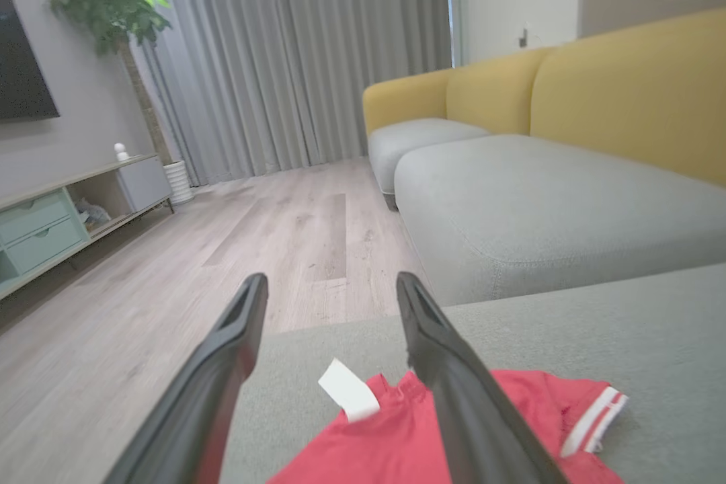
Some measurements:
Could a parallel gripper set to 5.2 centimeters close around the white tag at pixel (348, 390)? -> Yes.
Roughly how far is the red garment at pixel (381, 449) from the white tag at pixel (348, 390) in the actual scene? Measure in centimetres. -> 4.8 centimeters.
